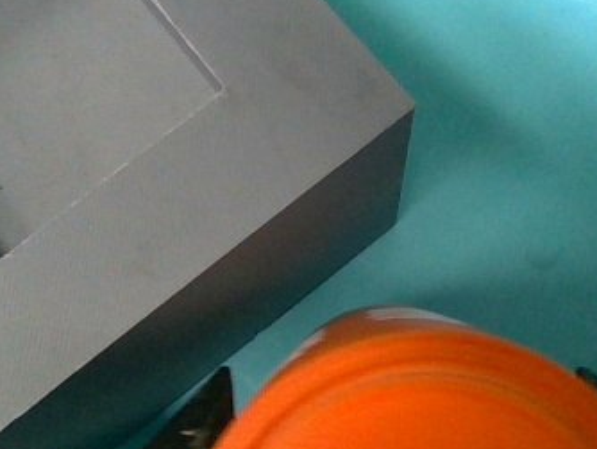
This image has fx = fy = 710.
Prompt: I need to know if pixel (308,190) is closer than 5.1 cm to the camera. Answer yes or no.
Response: No.

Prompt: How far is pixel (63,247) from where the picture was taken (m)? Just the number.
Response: 0.101

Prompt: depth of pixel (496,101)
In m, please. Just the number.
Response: 0.182

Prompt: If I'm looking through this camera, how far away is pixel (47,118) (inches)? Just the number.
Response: 4.7

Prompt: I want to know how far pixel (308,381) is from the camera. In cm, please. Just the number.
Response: 6.8

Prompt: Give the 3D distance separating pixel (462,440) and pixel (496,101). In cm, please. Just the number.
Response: 13.3

